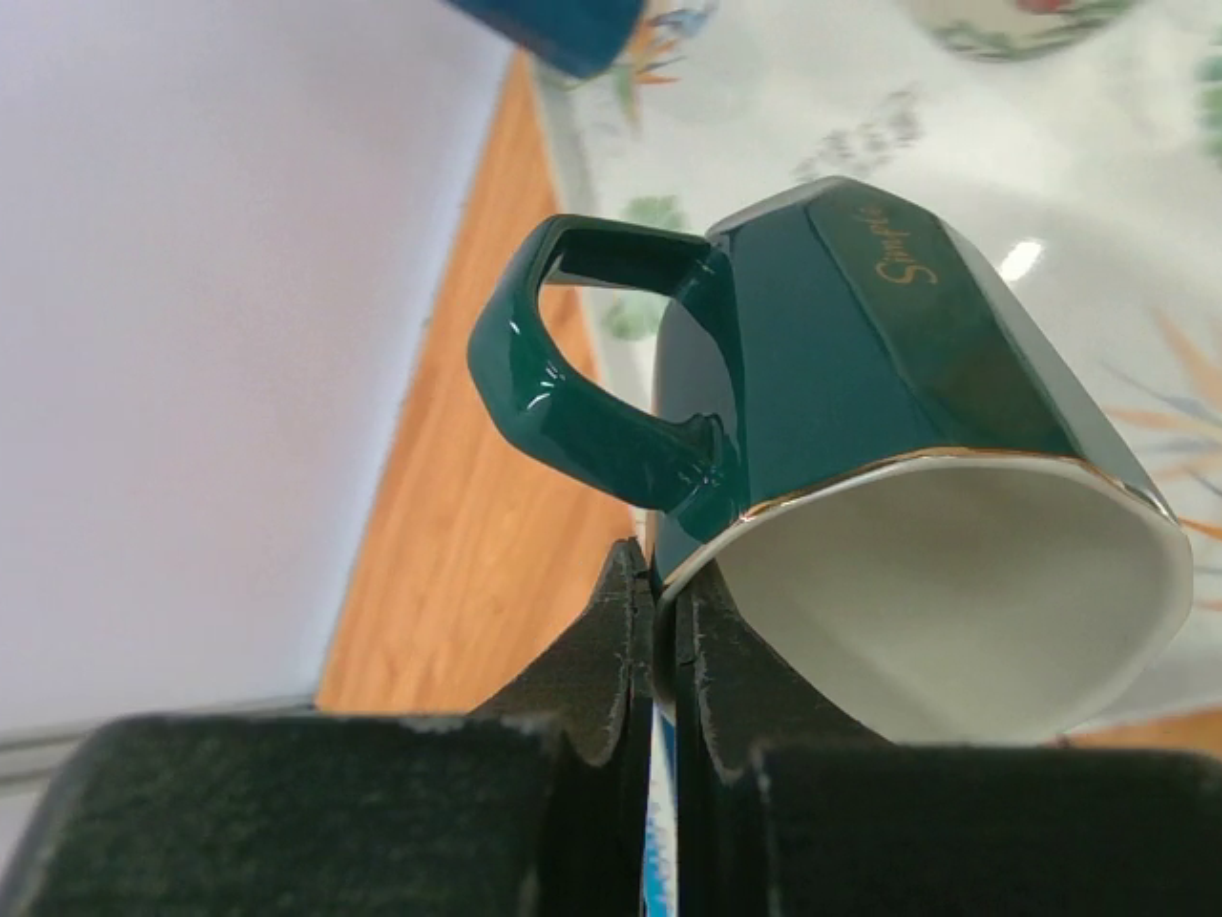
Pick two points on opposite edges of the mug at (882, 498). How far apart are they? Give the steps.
Real span ~ 11.9 cm
Edge pixels: (633, 226), (1083, 719)
Span in the image = sqrt((1083 - 633)**2 + (719 - 226)**2) = 667 px
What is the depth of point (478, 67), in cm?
52.0
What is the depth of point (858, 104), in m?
0.312
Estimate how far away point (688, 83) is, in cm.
38.0
